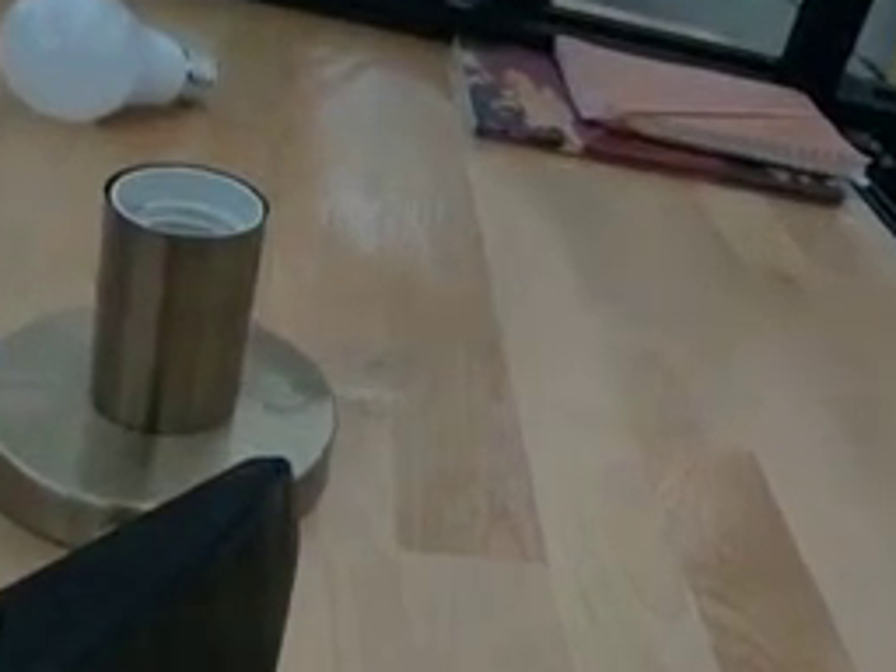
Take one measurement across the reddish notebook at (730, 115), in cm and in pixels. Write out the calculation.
Real span ≈ 17.4 cm
Opposite edges: (563, 78), (843, 141)
Apparent span = sqrt((843 - 563)^2 + (141 - 78)^2) = 287 px
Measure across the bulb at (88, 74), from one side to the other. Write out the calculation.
Real span ≈ 5.3 cm
Opposite edges: (58, 118), (131, 15)
Apparent span = sqrt((131 - 58)^2 + (118 - 15)^2) = 126 px
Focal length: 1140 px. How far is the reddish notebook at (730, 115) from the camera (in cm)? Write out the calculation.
Depth = focal length * real span / apparent span = 1140 * 17.4 / 287 = 69.1 cm
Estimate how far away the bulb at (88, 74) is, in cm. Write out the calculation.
Depth = focal length * real span / apparent span = 1140 * 5.3 / 126 = 48.0 cm
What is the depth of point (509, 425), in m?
0.377
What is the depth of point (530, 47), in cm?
70.9
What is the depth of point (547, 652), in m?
0.298
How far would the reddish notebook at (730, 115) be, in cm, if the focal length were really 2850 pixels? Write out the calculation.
Depth = focal length * real span / apparent span = 2850 * 17.4 / 287 = 172.8 cm
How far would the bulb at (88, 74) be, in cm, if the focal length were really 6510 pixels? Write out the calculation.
Depth = focal length * real span / apparent span = 6510 * 5.3 / 126 = 273.8 cm
